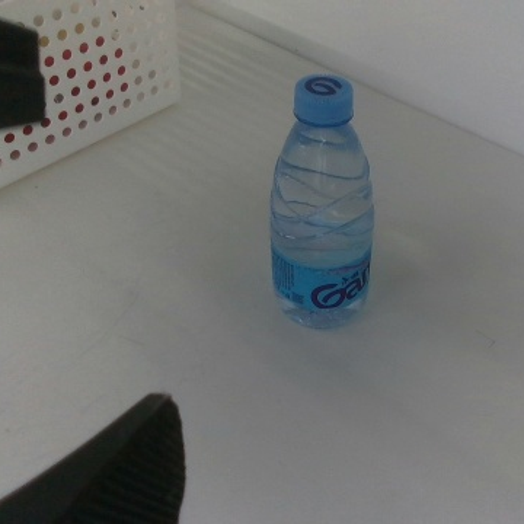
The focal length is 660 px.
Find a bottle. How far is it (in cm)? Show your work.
Location: (322, 204)
Edges: (270, 201), (371, 201)
Span in the image = 371 - 270 = 101 px
True span ~ 6.0 cm
Depth = focal length * true span / span in the image = 660 * 6.0 / 101 = 39.2 cm
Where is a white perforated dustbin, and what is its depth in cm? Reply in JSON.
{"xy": [98, 66], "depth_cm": 53.8}
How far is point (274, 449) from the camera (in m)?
0.380
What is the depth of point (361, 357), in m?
0.430
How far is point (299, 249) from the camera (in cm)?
38.7
